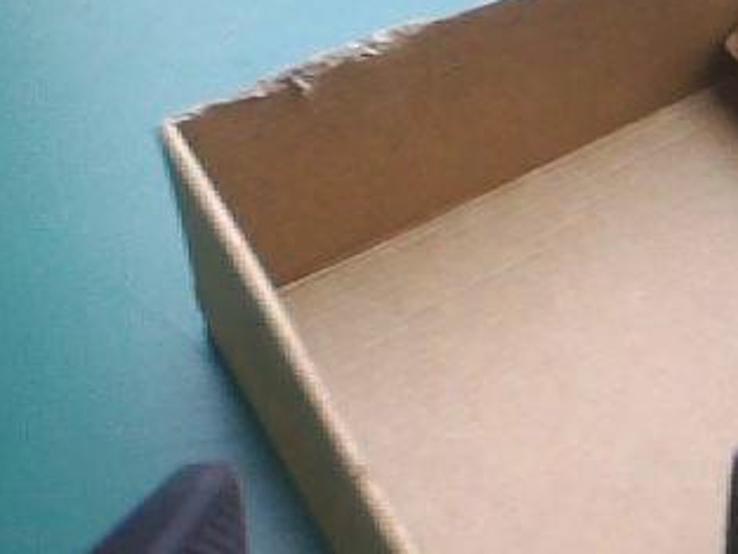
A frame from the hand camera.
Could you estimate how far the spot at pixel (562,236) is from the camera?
approximately 0.398 meters
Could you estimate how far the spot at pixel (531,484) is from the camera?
approximately 0.347 meters
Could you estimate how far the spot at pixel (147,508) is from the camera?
approximately 0.109 meters
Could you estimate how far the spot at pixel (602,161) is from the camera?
approximately 0.415 meters
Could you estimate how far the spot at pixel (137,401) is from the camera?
approximately 0.366 meters
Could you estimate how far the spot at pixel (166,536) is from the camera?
approximately 0.102 meters
